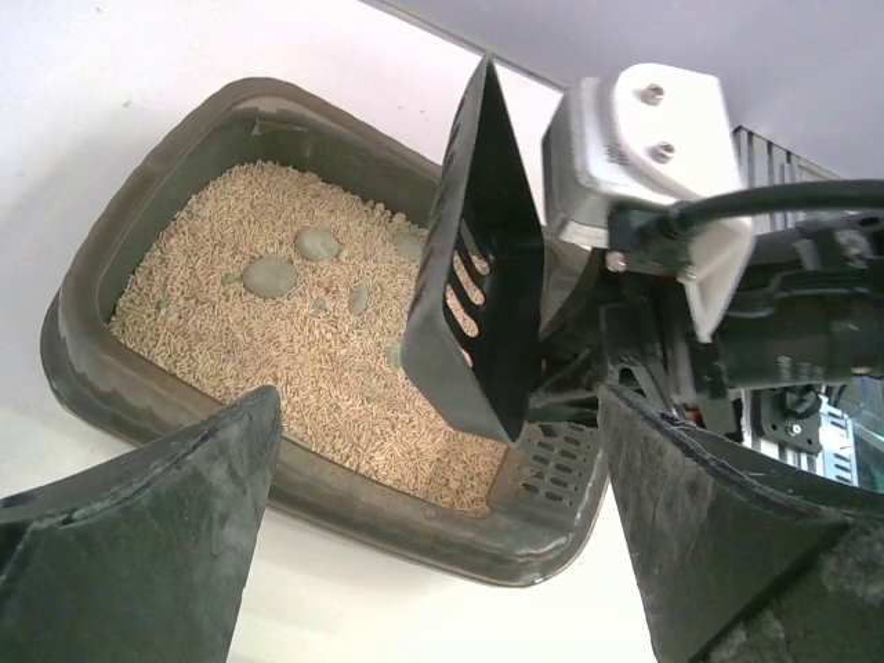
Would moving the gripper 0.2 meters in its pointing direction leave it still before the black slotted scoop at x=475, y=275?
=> No.
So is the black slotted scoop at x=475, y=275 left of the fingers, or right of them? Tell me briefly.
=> Looks like right.
